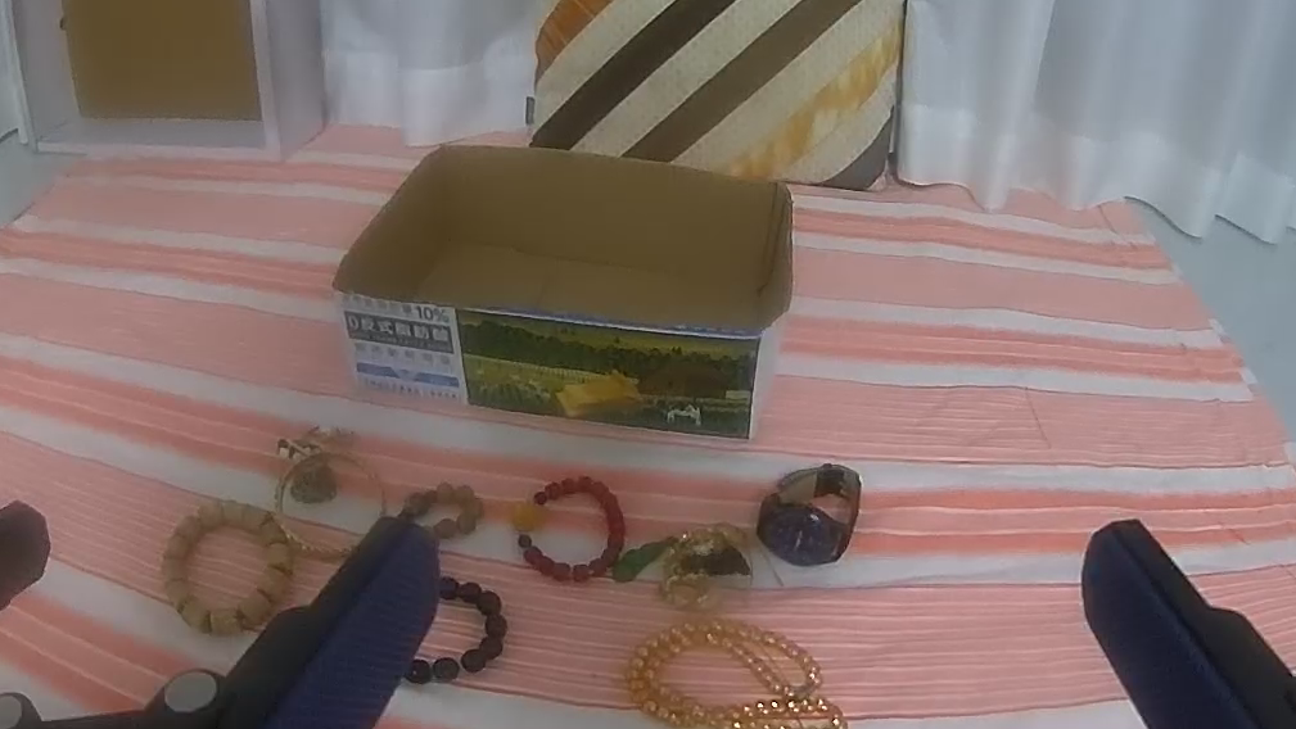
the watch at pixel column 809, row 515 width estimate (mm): 52
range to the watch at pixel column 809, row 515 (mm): 403
